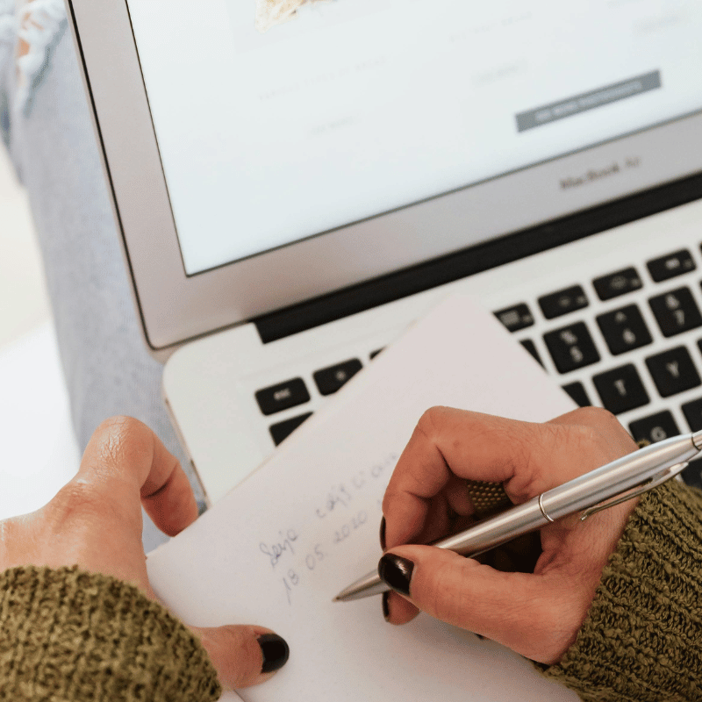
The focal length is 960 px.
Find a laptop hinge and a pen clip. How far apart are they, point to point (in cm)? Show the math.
Laptop hinge: at (590, 222), depth: about 36.5 cm
Pen clip: at (636, 490), depth: about 27.2 cm
Difference across the image: about 8.8 cm
Depth difference = 36.5 - 27.2 = 9.3 cm
Total distance = sqrt(difference across the image^2 + depth difference^2) = sqrt(8.8^2 + 9.3^2) = 12.8 cm
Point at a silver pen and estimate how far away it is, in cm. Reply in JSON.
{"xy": [568, 500], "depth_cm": 26.8}
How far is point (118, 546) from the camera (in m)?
0.27
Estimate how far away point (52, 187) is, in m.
0.44
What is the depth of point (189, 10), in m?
0.30
